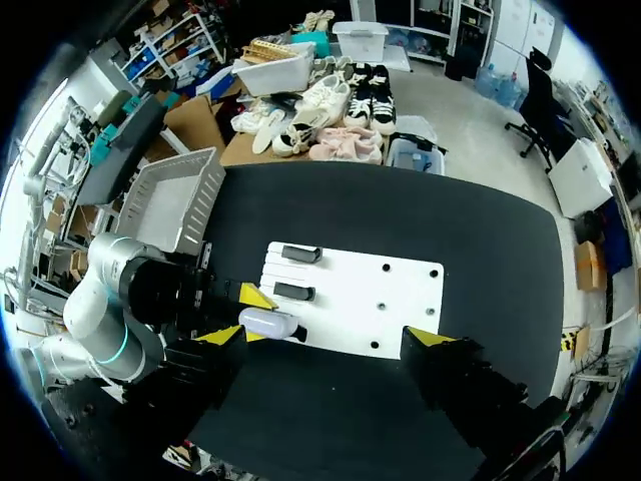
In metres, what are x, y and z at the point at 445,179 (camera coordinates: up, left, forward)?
(0.146, -0.244, 0.363)

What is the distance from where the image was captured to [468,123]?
4.358 feet

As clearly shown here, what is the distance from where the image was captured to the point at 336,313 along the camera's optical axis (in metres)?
0.314

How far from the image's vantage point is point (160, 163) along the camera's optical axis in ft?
1.368

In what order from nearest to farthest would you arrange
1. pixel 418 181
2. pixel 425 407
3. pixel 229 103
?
pixel 425 407
pixel 418 181
pixel 229 103

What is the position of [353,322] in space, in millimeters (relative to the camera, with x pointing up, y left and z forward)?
(-107, -42, 306)

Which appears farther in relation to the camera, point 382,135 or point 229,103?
point 229,103

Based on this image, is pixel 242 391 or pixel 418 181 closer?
pixel 242 391

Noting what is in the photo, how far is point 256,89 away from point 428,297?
124.0cm

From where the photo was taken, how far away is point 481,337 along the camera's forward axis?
0.269 m

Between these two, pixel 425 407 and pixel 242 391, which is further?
pixel 242 391

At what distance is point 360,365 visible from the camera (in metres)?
0.292

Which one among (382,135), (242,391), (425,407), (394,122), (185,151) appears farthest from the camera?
(185,151)

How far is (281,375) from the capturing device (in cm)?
30.2

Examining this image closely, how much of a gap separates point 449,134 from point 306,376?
1.848 metres

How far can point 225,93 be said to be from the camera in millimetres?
1354

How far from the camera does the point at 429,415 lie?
245 millimetres

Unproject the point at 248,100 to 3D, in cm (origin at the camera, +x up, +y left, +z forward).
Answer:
(129.3, 65.1, 138.6)

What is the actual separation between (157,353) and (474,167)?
1.931m

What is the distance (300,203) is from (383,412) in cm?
39.9

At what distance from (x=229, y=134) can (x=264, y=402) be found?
1.587 metres

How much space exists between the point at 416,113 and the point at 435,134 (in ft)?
1.111

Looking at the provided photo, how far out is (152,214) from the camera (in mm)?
462
